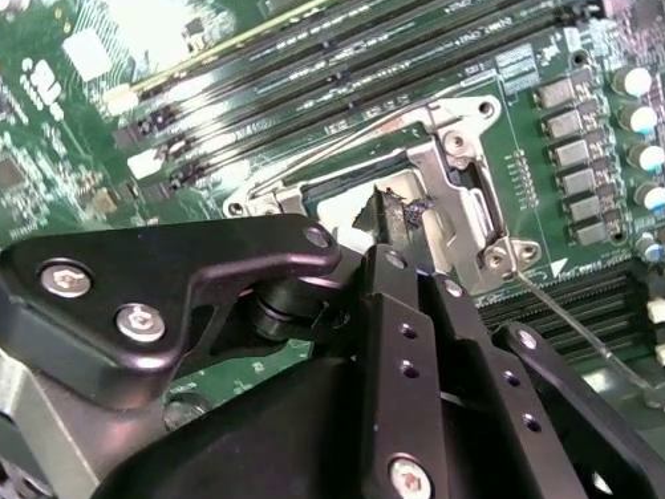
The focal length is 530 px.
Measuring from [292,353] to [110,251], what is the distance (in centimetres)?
14.7

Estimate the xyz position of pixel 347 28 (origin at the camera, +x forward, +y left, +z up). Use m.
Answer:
(0.164, -0.005, 0.069)

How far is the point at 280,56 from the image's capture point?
169mm

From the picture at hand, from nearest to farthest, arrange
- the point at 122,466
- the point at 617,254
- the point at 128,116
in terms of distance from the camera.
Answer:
the point at 122,466 < the point at 128,116 < the point at 617,254

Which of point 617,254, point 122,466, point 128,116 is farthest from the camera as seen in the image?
point 617,254

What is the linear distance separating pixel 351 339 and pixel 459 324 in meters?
0.025

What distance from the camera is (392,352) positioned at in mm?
84

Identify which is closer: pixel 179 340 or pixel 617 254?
pixel 179 340

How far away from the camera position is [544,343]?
0.118 meters

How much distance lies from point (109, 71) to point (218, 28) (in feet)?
0.133

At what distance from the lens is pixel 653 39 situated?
160 mm

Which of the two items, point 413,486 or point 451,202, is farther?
point 451,202

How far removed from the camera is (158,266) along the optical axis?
83 mm

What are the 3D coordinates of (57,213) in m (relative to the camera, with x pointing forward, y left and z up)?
(0.201, 0.104, 0.014)

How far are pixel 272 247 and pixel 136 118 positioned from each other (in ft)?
0.305

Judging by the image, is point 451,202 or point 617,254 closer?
point 451,202

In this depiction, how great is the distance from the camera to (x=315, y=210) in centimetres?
18.6

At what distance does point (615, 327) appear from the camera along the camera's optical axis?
0.660ft

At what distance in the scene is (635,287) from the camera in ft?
0.614

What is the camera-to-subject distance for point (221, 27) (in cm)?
16.8

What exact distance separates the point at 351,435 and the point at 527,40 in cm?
14.2

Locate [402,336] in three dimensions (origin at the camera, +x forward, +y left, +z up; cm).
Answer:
(9.0, -1.2, -1.5)

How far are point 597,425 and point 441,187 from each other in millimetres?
91
